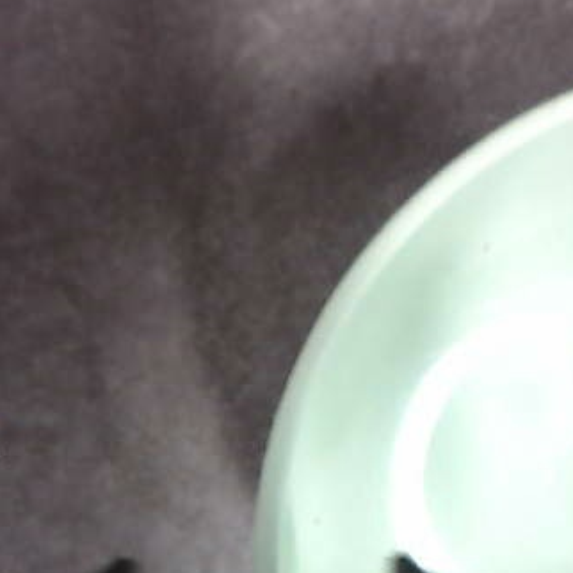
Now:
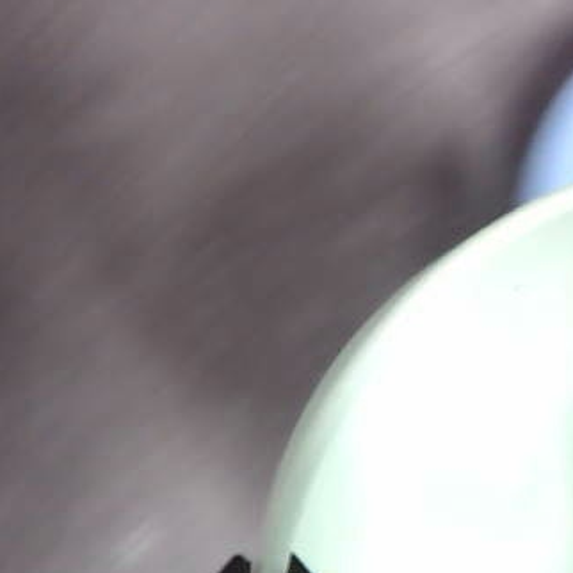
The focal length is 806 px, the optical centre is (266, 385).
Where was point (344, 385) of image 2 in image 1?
moved
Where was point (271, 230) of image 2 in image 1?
out of view
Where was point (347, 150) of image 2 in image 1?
out of view
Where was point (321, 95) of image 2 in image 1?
out of view
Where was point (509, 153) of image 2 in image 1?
out of view
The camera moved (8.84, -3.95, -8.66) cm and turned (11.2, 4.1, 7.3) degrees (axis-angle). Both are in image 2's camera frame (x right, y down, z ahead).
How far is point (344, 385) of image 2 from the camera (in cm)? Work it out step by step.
Match in image 1: it moved, so can't triangulate
Estimated depth ≈ 10.4 cm
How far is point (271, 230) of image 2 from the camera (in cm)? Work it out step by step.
Match in image 1: out of view, so can't triangulate
Estimated depth ≈ 28.1 cm
